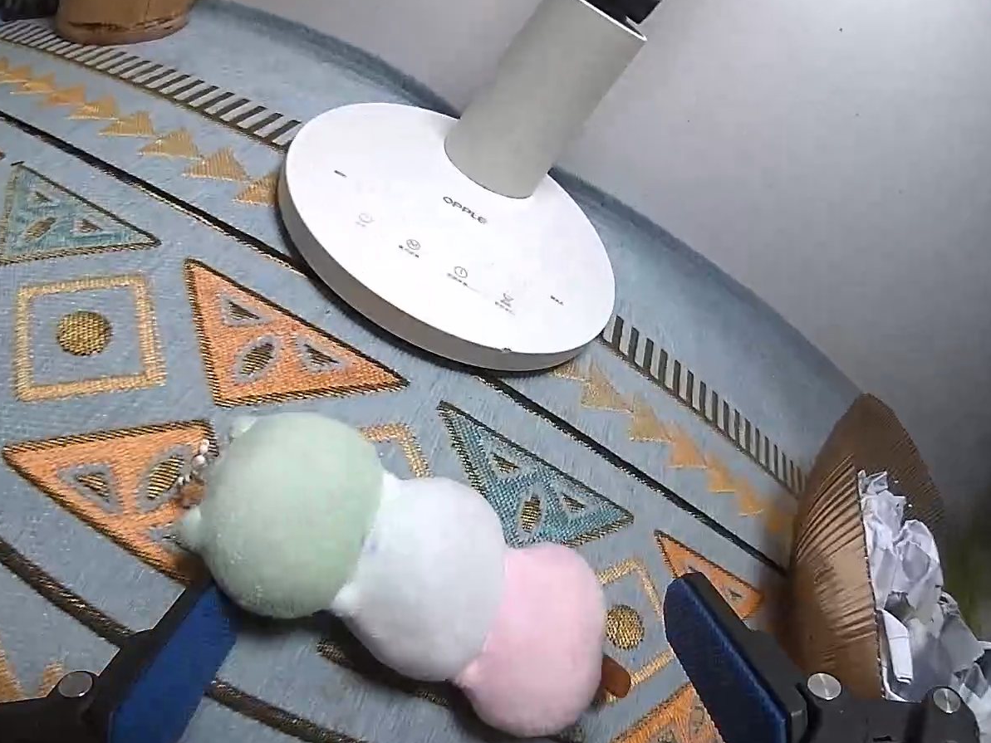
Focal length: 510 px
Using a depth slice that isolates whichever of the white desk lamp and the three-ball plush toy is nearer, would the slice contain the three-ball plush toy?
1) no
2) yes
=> 2) yes
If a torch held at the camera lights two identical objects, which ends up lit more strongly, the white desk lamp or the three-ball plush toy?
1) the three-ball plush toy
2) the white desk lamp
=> 1) the three-ball plush toy
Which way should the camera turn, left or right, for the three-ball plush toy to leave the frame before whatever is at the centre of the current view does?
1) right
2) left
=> 1) right
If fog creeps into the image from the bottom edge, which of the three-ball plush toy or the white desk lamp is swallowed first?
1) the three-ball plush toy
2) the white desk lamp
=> 1) the three-ball plush toy
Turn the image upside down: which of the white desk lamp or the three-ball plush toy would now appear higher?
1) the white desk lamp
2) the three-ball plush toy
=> 2) the three-ball plush toy
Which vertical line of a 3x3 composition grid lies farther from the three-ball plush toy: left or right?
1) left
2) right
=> 2) right
